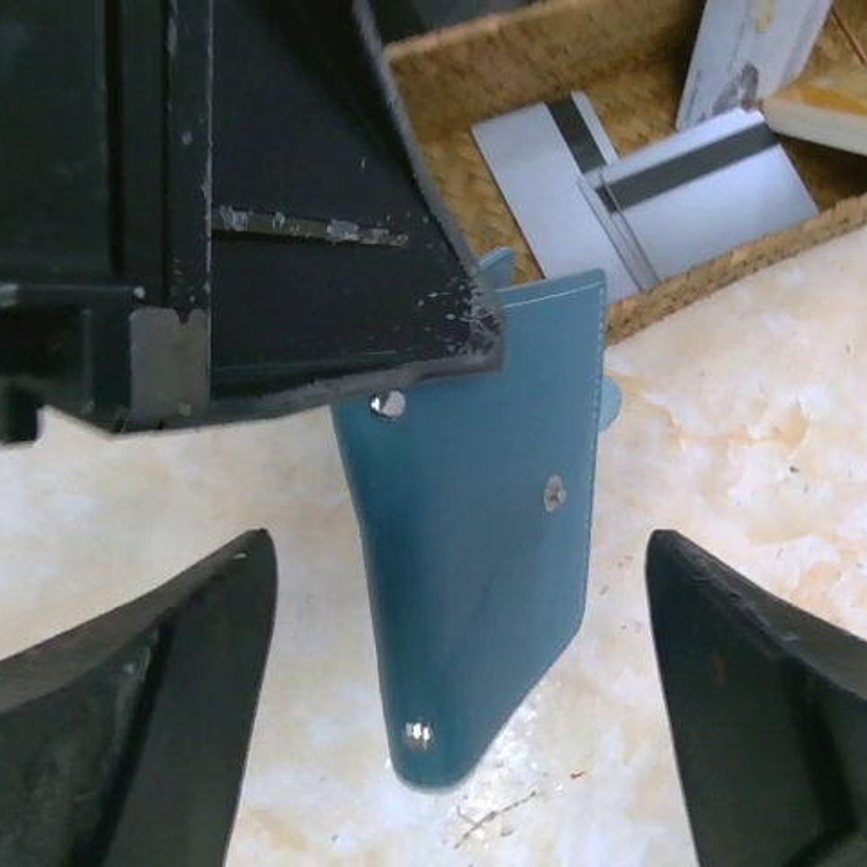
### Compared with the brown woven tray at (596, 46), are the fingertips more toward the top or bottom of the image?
bottom

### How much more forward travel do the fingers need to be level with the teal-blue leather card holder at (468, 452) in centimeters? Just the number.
1.9

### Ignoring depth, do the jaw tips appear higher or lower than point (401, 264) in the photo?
lower

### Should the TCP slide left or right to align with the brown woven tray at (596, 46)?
right

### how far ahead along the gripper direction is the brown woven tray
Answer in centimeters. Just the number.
21.8

